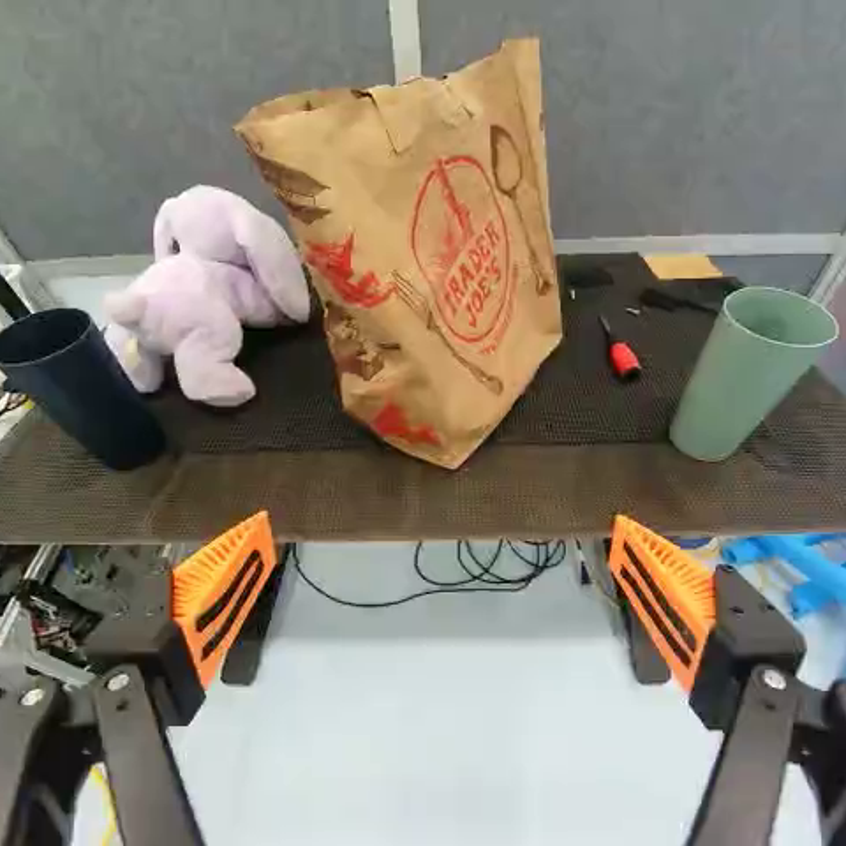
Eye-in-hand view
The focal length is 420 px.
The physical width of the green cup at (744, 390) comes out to 9.0 centimeters.
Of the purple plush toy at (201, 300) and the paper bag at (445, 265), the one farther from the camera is the purple plush toy.
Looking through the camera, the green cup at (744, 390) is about 39.2 centimeters away.
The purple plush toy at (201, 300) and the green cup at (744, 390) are 61.6 centimeters apart.
